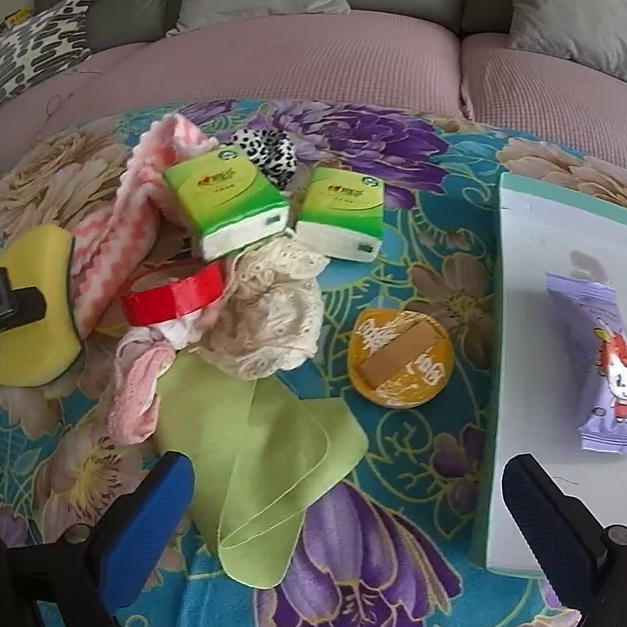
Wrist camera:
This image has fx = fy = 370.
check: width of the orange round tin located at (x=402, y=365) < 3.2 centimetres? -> nope
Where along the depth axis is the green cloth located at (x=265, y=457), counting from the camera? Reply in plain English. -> In camera coordinates, the green cloth located at (x=265, y=457) has a depth of 15.9 centimetres.
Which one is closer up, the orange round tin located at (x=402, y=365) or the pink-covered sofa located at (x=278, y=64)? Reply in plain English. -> Looking at the orange round tin located at (x=402, y=365) and the pink-covered sofa located at (x=278, y=64), the camera sits closer to the orange round tin.
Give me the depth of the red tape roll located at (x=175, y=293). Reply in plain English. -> From the lens, the red tape roll located at (x=175, y=293) is about 14.6 centimetres away.
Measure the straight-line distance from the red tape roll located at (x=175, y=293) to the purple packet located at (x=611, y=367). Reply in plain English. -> Straight-line distance, the red tape roll located at (x=175, y=293) to the purple packet located at (x=611, y=367): 20.0 centimetres.
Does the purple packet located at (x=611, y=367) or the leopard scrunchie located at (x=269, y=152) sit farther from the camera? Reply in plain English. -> Of the purple packet located at (x=611, y=367) and the leopard scrunchie located at (x=269, y=152), the one farther from the camera is the leopard scrunchie.
